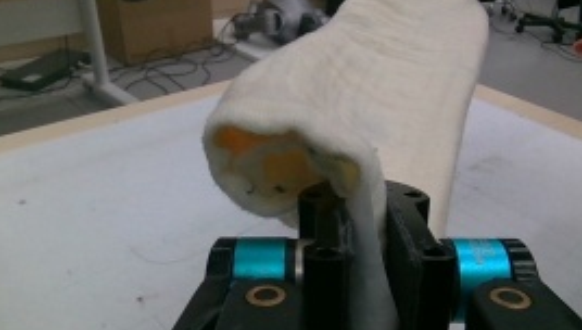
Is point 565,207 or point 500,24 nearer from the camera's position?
point 565,207

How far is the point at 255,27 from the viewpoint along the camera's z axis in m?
2.714

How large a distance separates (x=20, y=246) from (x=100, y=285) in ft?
0.246

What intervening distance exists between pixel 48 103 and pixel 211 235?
1891mm

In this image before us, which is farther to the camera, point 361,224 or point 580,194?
point 580,194

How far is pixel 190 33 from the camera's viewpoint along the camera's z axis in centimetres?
255.5

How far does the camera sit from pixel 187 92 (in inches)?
24.18

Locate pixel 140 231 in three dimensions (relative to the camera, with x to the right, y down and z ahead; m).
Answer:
(-0.113, 0.050, 0.355)

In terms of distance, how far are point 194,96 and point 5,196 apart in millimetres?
270

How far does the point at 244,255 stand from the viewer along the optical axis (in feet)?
0.275

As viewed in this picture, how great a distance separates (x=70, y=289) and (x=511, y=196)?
1.208 ft

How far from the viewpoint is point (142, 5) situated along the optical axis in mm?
2292

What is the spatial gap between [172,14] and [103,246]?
2.290 meters

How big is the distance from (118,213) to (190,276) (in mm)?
95

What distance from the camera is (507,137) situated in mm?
530

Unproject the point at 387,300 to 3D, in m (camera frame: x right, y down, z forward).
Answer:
(0.017, 0.024, 0.082)

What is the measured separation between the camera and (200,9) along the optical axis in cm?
254.2

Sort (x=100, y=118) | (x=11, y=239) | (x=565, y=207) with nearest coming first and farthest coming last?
(x=11, y=239), (x=565, y=207), (x=100, y=118)

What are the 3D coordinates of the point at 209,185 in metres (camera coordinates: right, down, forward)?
(-0.070, 0.018, 0.412)

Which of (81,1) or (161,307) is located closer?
(161,307)

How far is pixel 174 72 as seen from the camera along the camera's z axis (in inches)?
92.84

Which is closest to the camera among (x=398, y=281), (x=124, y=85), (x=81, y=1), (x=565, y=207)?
(x=398, y=281)

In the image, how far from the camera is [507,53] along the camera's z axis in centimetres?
292.0
